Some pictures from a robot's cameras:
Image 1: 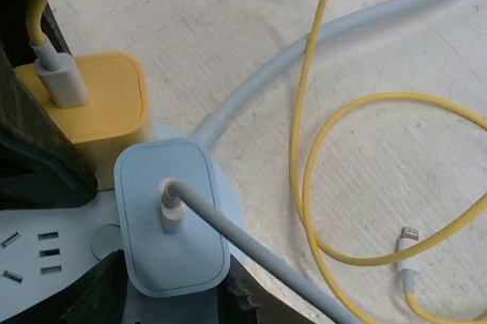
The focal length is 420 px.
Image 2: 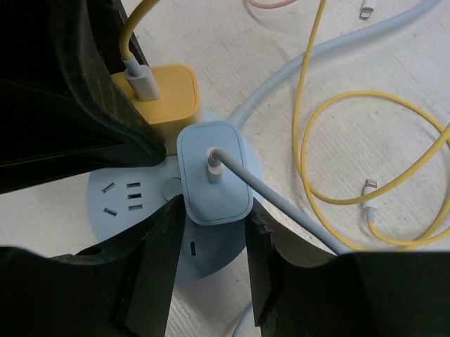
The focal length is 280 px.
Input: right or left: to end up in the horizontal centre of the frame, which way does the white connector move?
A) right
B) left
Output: A) right
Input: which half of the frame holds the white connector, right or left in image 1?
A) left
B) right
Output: A) left
